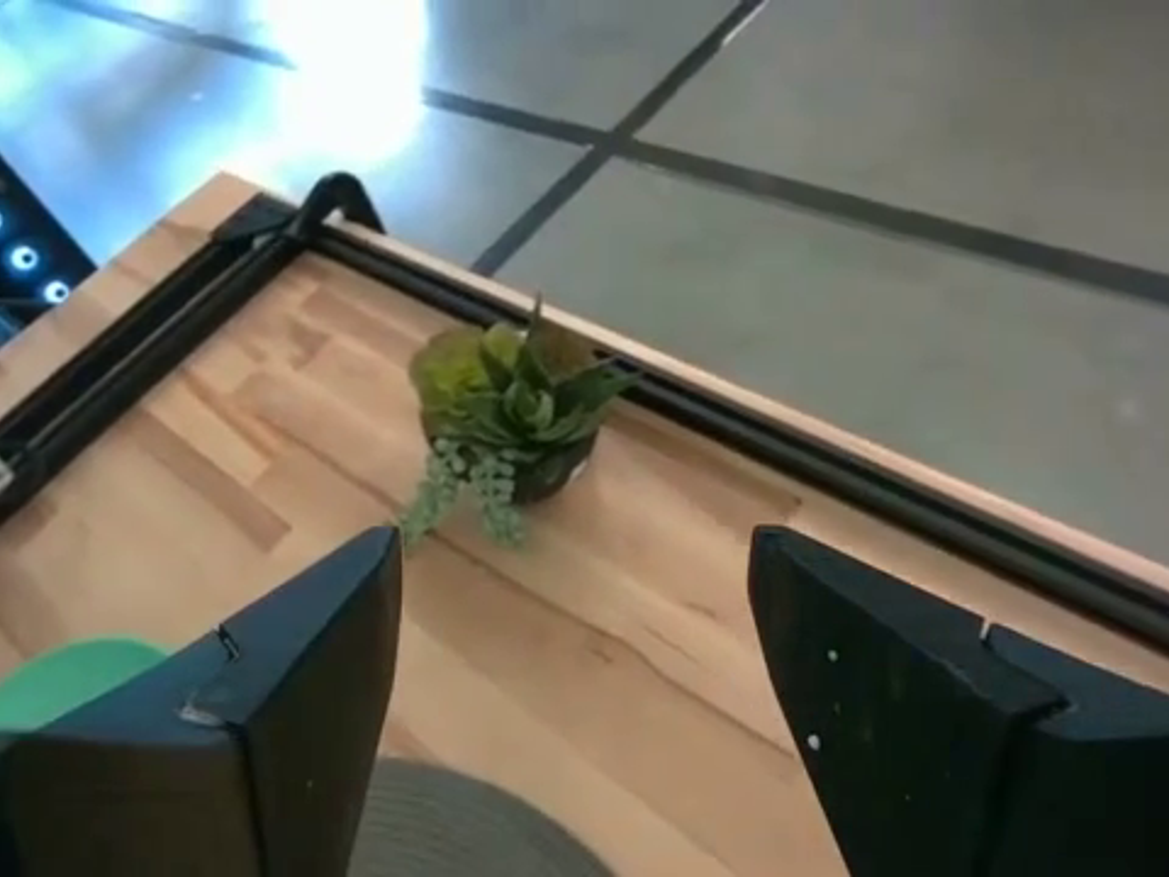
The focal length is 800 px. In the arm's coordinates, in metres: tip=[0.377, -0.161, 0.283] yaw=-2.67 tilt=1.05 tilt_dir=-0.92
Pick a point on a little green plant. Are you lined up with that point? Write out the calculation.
Little green plant: pixel (510, 415)
Where the gripper would land if lowered vertically: below the picture
Gap right in the picture ≈ -0.074 m
Gap up in the picture ≈ 0.195 m
Picture right, in the arm's axes = (cos(yaw), sin(yaw)) = (cos(-2.67), sin(-2.67)) = (-0.891, -0.454)
Picture up, in the arm's axes = (-sin(yaw), cos(yaw)) = (0.454, -0.891)
Move = gap right × picture right + gap up × picture up = -0.074 × (-0.891, -0.454) + 0.195 × (0.454, -0.891) = (0.154, -0.140) m
New position = tip + move = (0.377, -0.161) + (0.154, -0.140) = (0.531, -0.301) m
Distance to move = √(0.154² + (-0.140)²) = 0.208 m
Lined up (within 0.02 m)? 0.208 ≥ 0.02, so no
